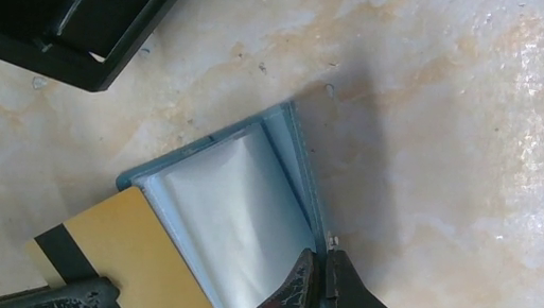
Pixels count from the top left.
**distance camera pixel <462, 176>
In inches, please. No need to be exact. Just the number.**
7

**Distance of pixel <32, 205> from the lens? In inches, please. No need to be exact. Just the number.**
10

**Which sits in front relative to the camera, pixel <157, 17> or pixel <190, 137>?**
pixel <157, 17>

